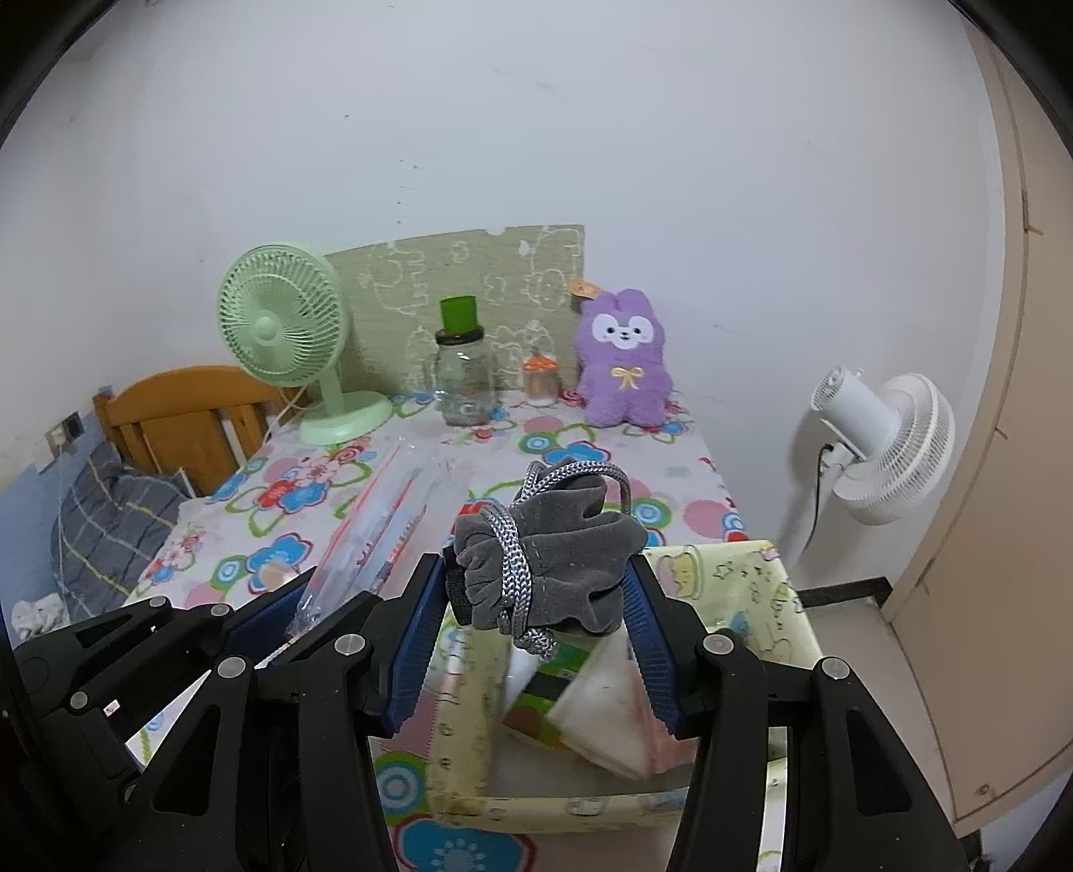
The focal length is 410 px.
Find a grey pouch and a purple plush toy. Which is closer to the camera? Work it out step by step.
Grey pouch: pixel (579, 546), depth ≈ 11.3 cm
Purple plush toy: pixel (624, 383), depth ≈ 55.9 cm
Comparison: 11.3 < 55.9
Answer: grey pouch
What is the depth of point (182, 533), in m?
0.413
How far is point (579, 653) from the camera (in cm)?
25.3
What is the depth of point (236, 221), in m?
0.561
